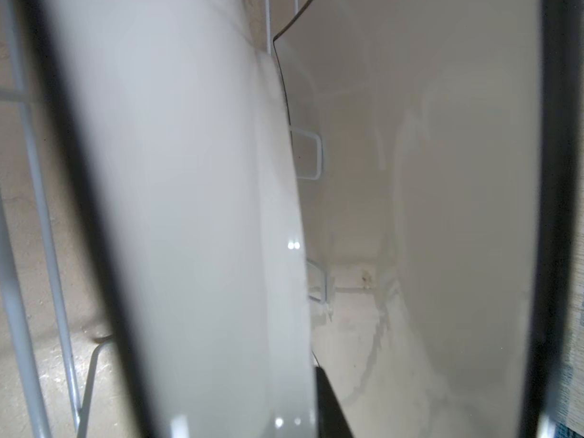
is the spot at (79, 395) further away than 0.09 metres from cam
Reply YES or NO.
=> YES
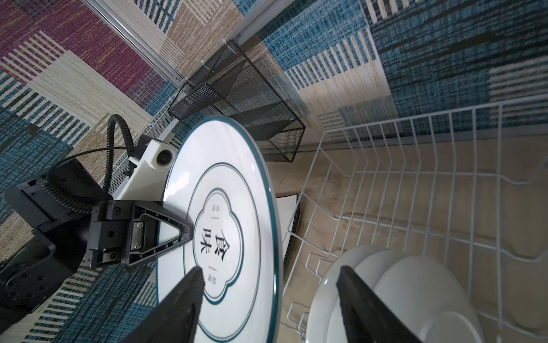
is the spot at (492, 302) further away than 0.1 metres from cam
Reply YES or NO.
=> YES
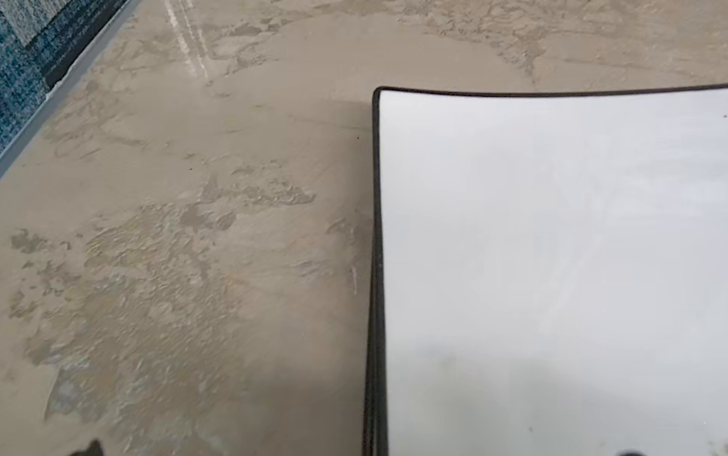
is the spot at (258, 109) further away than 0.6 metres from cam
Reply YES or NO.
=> NO
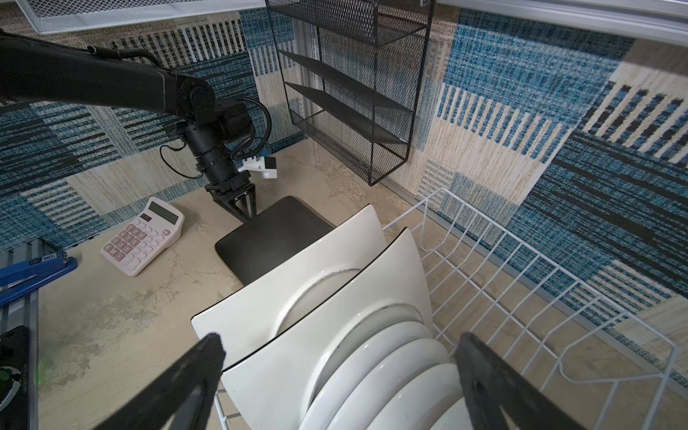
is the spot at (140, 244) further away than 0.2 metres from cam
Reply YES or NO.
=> YES
